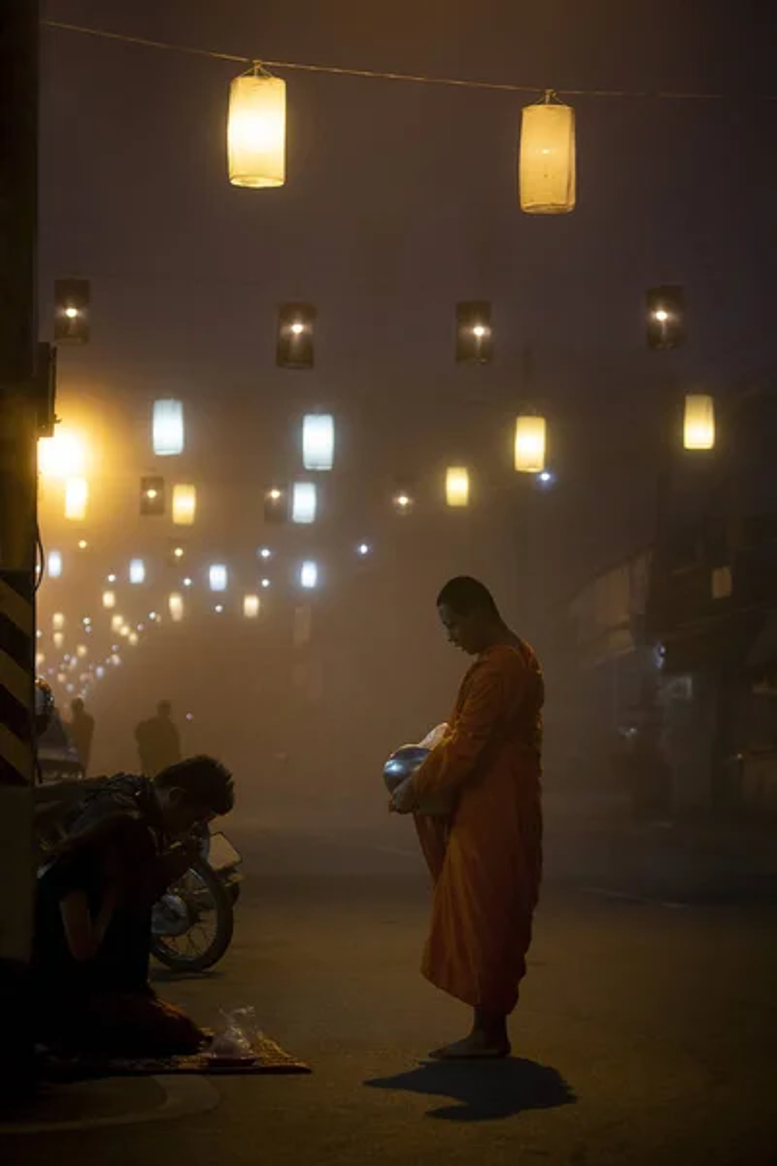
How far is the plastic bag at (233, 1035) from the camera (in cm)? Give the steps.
Edge pixels: (235, 1008), (235, 1059)
True size ≈ 20.8 cm
Size in pixels = 1059 - 1008 = 51 px
Focal length ≈ 2180 px
Distance from the camera = focal length · true size / size in pixels = 2180 · 20.8 / 51 = 889.1 cm
